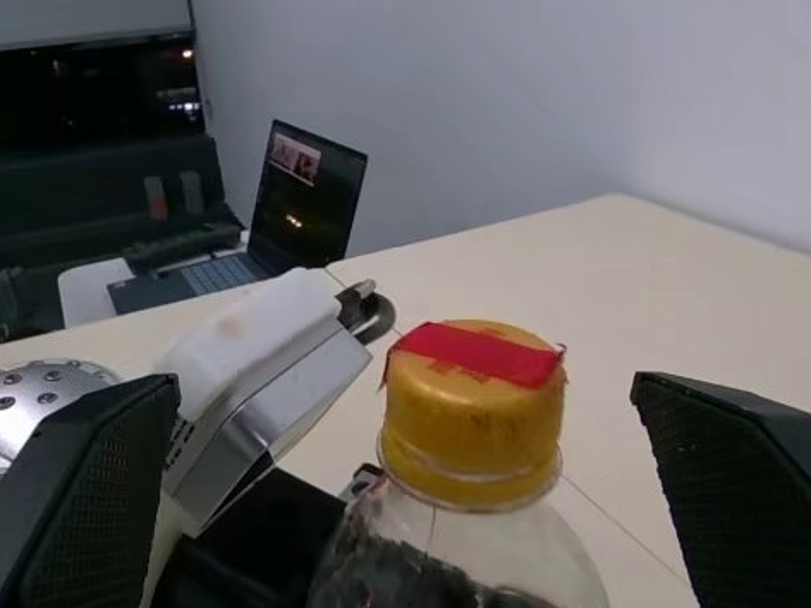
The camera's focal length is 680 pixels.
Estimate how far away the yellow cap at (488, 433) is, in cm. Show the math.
Actual size ≈ 2.6 cm
Edges: (383, 424), (558, 440)
Apparent size = √((558 − 383)² + (440 − 424)²) = 176 px
Depth = focal length × actual size / apparent size = 680 × 2.6 / 176 = 10.0 cm
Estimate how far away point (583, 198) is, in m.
0.82
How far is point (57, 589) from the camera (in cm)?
6.3
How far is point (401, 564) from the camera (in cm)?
11.4
